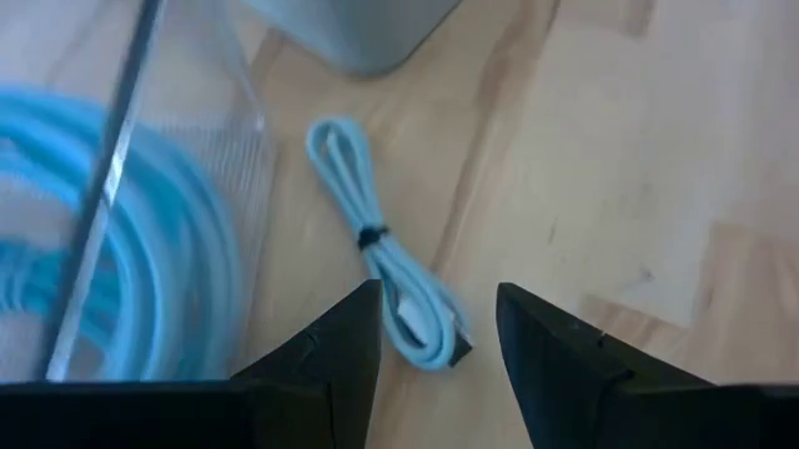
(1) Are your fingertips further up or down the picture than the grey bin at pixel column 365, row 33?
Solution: down
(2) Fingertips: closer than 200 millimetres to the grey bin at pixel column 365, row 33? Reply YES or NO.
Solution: YES
